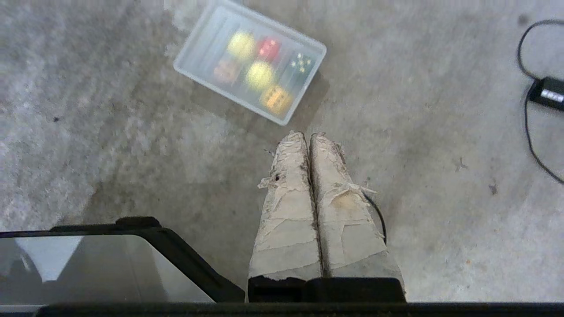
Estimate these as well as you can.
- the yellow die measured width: 6 centimetres
